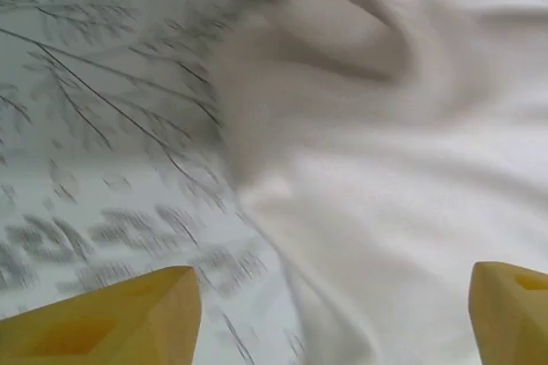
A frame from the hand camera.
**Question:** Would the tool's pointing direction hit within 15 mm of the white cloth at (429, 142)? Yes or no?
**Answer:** no

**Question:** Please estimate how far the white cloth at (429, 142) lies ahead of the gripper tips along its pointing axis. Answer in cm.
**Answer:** approx. 7.9 cm

